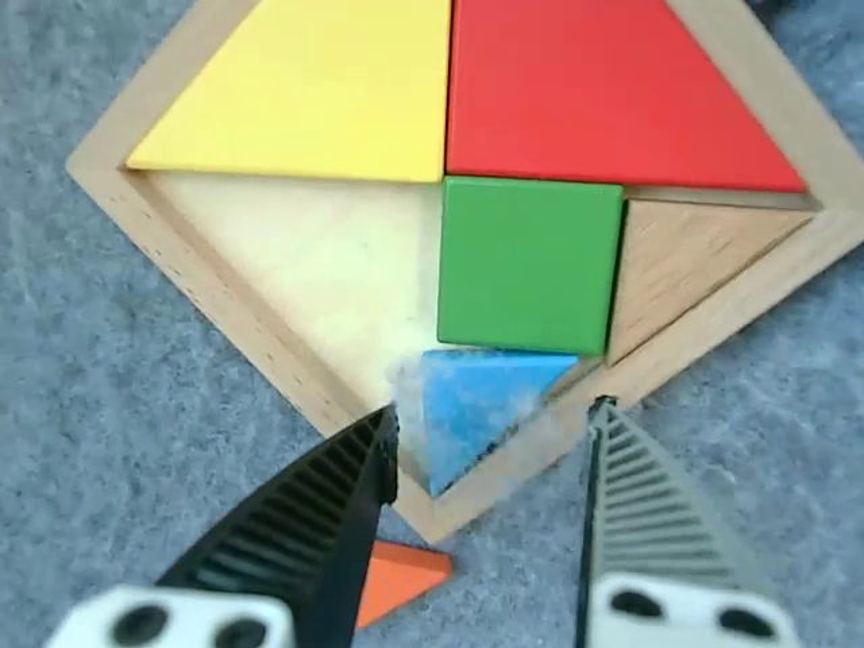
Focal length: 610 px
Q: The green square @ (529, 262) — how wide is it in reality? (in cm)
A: Roughly 3.5 cm
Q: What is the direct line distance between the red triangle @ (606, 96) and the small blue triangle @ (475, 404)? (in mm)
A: Roughly 65 mm
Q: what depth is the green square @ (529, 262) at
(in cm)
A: Roughly 12.3 cm
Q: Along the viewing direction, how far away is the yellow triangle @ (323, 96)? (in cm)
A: Roughly 12.0 cm
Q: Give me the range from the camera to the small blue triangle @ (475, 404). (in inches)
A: Roughly 5.0 in
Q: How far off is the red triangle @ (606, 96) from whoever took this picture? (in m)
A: Roughly 0.112 m
